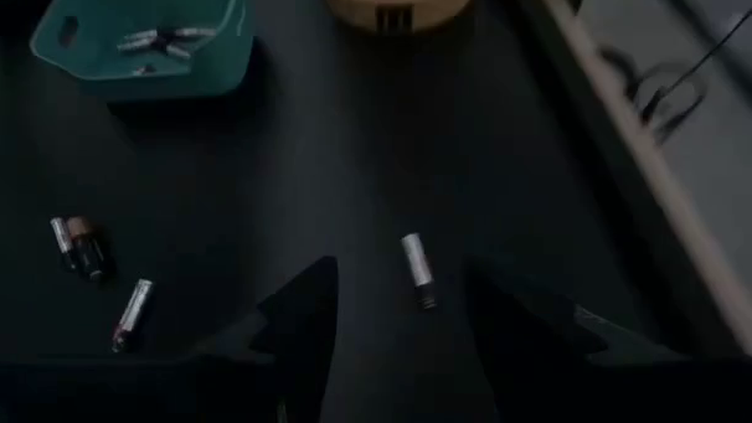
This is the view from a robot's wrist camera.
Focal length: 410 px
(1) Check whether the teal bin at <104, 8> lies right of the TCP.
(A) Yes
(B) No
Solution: B
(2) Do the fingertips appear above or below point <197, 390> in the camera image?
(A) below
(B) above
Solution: B
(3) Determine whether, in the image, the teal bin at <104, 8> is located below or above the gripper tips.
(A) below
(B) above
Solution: B
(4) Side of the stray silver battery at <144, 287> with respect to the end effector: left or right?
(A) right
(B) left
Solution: B
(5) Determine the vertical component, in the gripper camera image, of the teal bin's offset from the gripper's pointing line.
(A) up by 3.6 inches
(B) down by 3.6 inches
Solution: A
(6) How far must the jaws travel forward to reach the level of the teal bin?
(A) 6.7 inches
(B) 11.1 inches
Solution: B
